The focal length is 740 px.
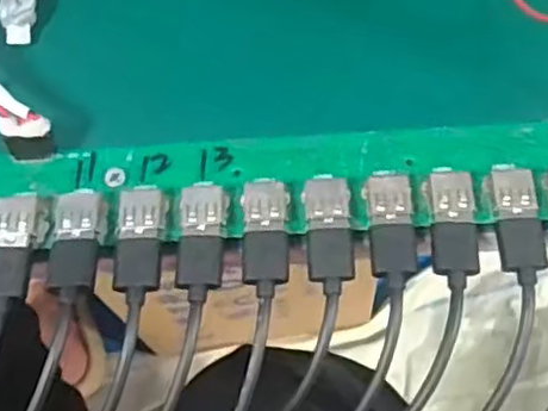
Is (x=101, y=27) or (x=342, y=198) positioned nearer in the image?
(x=342, y=198)

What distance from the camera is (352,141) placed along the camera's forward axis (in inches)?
9.83

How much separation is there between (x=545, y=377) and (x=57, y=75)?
30.18 inches

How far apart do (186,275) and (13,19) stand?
12.1 cm

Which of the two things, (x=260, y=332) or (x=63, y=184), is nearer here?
(x=260, y=332)

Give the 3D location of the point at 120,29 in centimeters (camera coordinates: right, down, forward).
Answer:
(-5.9, -6.8, 28.1)

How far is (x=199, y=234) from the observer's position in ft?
0.762

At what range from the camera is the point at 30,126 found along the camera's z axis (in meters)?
0.239

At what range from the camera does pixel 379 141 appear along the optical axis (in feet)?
0.818

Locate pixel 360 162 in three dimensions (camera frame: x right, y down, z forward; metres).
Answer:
(0.029, -0.015, 0.247)

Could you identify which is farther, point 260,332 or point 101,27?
point 101,27

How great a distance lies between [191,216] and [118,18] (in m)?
0.095

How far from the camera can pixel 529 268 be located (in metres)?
0.227

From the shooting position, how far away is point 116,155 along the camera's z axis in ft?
0.828

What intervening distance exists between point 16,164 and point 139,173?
42mm

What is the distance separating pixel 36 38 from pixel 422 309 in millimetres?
745

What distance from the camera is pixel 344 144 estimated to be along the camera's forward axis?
0.818 feet

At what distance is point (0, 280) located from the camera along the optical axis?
231mm

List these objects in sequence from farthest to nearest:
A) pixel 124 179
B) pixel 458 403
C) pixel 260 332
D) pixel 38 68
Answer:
1. pixel 458 403
2. pixel 38 68
3. pixel 124 179
4. pixel 260 332

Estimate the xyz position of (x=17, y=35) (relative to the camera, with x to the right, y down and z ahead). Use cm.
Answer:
(-9.5, -6.3, 27.1)

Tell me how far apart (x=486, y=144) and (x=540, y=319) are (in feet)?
2.436

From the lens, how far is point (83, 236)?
0.769ft

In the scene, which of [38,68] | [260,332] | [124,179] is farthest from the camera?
[38,68]
